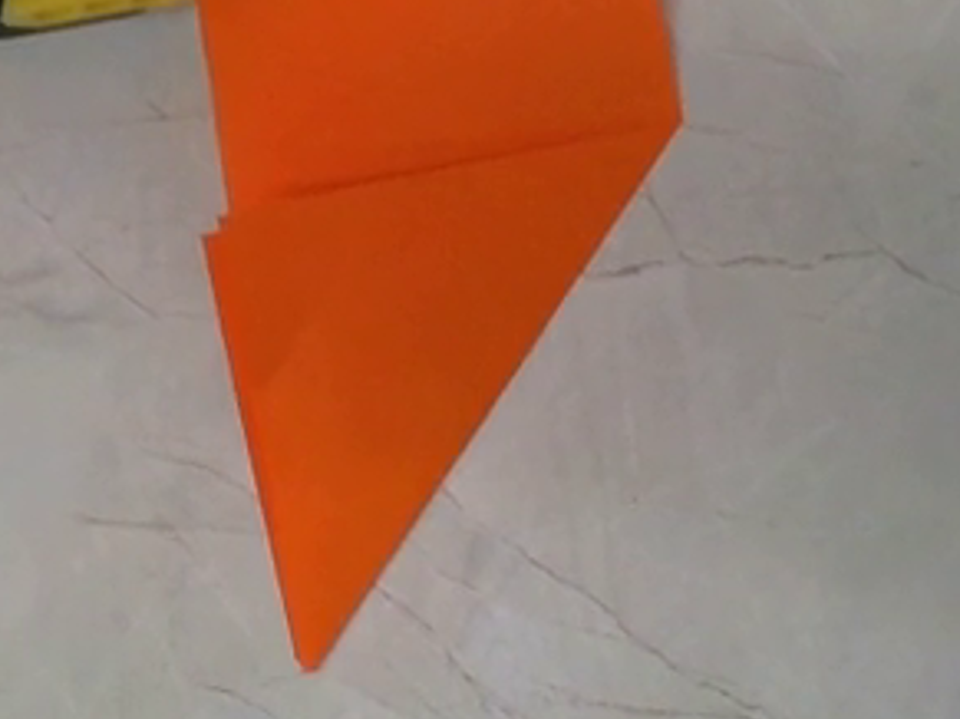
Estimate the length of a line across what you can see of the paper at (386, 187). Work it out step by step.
Actual size: about 9.7 cm
Edge pixels: (226, 221), (672, 129)
Size in the image = sqrt((672 - 226)^2 + (221 - 129)^2) = 455 px
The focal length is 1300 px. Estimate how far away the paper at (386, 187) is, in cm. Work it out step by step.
Depth = focal length * actual size / size in the image = 1300 * 9.7 / 455 = 27.7 cm
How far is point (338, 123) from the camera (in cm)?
27.7
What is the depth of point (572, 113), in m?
0.264
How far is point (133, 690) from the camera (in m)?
0.279
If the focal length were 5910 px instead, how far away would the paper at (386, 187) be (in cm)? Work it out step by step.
Depth = focal length * actual size / size in the image = 5910 * 9.7 / 455 = 126.0 cm
